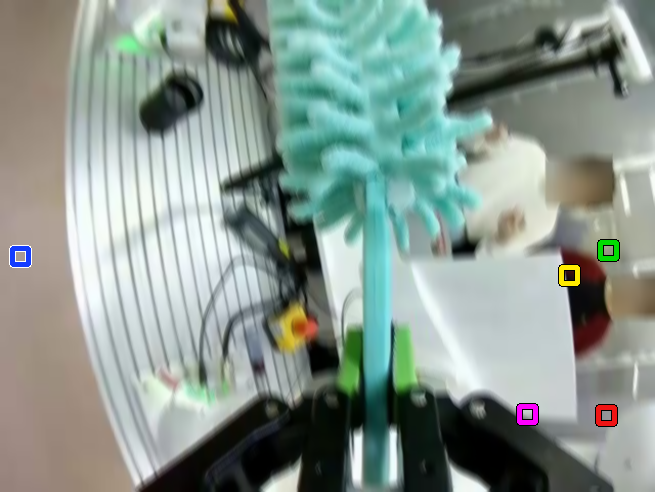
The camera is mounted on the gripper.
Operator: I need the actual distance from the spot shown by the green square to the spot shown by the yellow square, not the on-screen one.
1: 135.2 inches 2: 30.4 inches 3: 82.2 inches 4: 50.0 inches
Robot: 2
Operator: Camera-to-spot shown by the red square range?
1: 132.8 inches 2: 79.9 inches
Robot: 2
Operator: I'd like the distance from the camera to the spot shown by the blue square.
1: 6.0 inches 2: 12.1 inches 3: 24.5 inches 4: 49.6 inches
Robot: 2
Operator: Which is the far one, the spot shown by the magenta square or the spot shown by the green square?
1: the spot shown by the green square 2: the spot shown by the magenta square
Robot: 1
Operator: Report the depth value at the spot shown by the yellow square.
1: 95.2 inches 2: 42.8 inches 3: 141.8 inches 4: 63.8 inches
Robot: 4
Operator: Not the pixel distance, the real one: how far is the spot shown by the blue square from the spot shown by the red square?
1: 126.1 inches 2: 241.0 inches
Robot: 1
